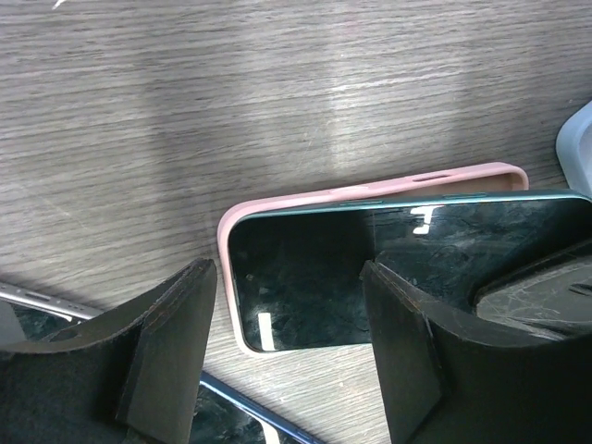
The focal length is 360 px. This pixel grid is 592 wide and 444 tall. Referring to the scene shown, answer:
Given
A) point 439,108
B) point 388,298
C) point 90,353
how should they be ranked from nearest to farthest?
point 90,353 < point 388,298 < point 439,108

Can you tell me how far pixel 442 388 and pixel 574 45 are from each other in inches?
7.22

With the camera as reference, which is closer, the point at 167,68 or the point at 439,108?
the point at 167,68

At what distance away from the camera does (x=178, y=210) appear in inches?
5.74

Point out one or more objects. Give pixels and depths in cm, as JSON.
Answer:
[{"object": "screen", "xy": [319, 277], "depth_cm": 15.5}]

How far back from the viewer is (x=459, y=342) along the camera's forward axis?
66 millimetres

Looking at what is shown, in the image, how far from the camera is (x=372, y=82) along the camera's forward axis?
14.9 centimetres

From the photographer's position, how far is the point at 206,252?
0.155 meters

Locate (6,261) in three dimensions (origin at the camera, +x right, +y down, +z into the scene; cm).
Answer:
(-10.9, 1.4, 13.5)

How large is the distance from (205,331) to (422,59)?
140 millimetres

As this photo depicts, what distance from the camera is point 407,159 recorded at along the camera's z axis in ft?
0.546

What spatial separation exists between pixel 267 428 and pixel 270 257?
4.13 inches

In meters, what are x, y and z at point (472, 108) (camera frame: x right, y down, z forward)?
(0.081, -0.053, 0.166)

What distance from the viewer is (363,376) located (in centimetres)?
20.9

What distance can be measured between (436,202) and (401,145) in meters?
0.036

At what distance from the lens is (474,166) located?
17.5cm

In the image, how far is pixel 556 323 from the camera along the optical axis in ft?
0.475

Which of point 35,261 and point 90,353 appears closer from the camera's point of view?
point 90,353
